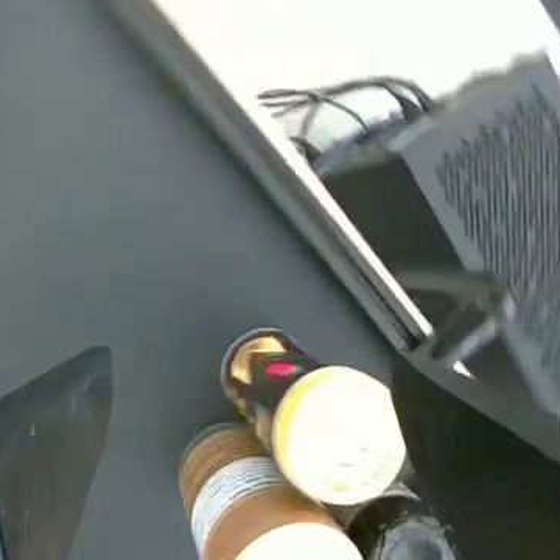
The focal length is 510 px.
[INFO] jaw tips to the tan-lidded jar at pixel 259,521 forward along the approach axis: 2.1 inches
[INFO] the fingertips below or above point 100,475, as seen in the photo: above
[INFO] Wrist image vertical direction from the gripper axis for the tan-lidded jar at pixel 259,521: down
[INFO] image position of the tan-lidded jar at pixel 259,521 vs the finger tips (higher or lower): lower
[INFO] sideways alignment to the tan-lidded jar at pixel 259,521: right by 0.3 inches
